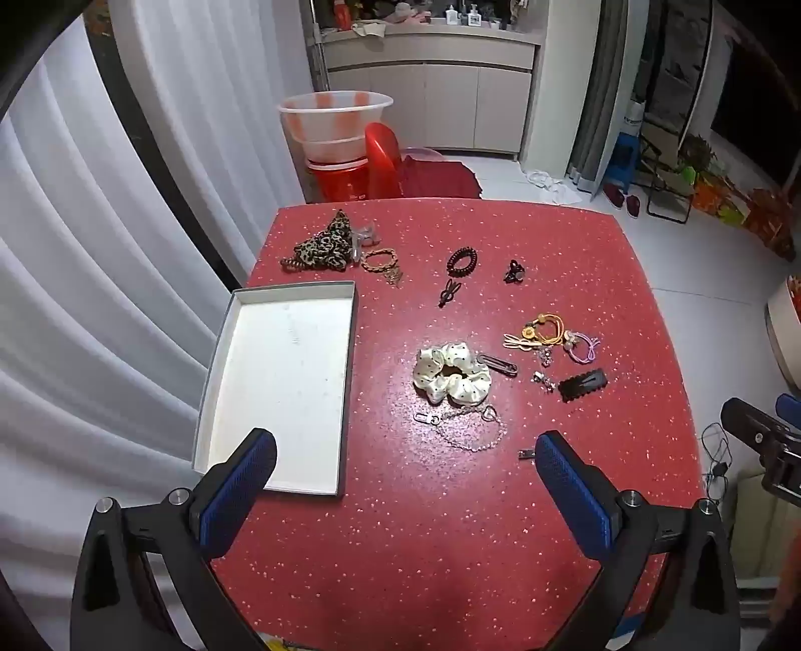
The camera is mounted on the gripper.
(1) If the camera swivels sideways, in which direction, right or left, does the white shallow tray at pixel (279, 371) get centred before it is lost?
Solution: left
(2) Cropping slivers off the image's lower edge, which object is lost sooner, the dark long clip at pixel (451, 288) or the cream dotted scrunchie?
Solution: the cream dotted scrunchie
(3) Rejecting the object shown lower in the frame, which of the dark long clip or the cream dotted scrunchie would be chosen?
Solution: the dark long clip
